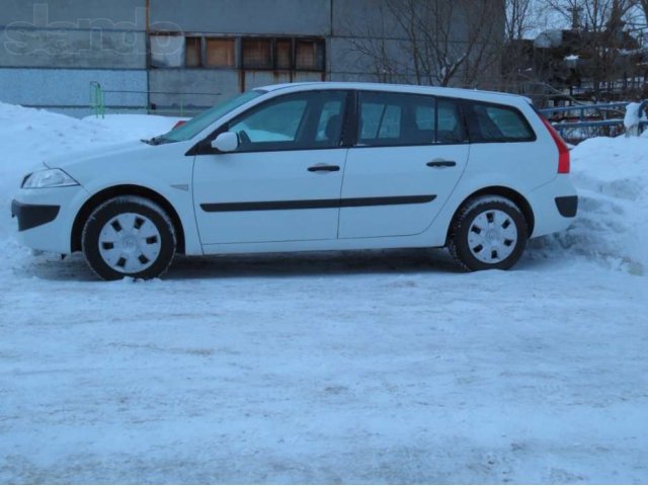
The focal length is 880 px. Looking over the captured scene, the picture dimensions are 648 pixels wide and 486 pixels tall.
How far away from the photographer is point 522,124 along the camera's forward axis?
24.3 feet

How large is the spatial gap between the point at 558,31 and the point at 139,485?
82.9 feet

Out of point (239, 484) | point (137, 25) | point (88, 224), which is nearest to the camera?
point (239, 484)

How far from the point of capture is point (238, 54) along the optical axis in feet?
80.0

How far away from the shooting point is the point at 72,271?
24.0 feet

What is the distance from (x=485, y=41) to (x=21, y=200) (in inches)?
466

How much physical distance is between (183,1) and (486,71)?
10163 millimetres

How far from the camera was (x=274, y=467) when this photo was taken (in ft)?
11.5

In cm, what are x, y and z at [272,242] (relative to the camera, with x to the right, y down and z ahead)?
(-40, 0, 693)

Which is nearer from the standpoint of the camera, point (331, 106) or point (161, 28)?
point (331, 106)

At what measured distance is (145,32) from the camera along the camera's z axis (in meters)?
23.9

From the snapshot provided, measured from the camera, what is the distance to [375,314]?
586cm

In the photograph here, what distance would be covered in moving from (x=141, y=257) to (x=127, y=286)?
0.29 metres

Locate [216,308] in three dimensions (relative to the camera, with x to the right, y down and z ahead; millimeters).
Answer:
(-731, 443, 5992)

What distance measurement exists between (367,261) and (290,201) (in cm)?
140

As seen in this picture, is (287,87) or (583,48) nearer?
(287,87)

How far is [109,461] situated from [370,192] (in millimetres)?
3851

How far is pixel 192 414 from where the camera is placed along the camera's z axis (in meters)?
4.05

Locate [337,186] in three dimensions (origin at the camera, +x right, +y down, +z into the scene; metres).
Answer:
(0.11, -0.44, 6.93)

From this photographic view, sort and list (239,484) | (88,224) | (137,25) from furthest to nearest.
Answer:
(137,25) > (88,224) > (239,484)

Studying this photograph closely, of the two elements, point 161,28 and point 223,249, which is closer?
point 223,249

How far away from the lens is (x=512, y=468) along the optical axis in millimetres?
3535

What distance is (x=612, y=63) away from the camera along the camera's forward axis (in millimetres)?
25578
